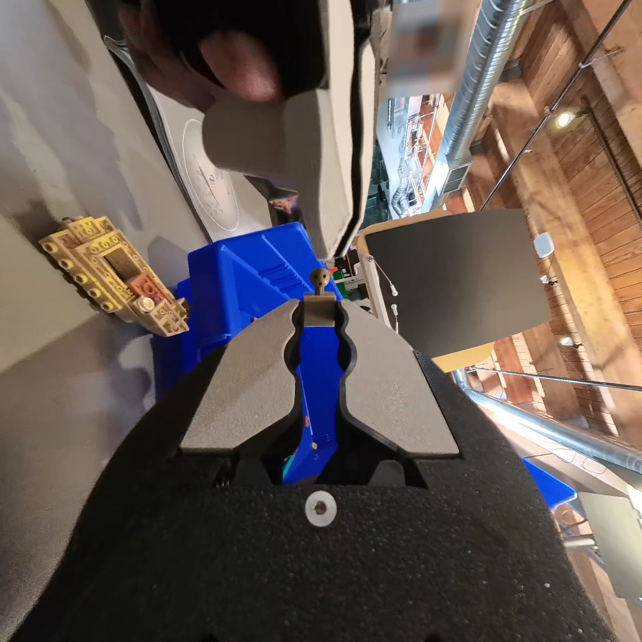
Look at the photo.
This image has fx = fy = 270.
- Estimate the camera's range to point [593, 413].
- About 347.1 centimetres.
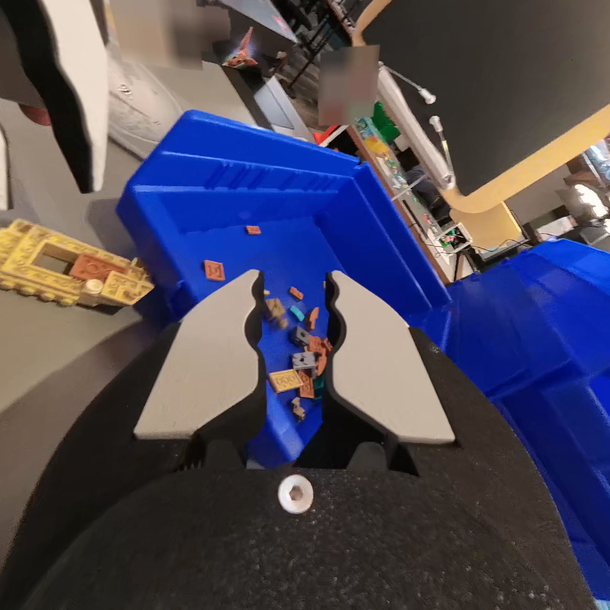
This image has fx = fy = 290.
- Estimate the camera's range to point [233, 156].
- About 18.6 centimetres.
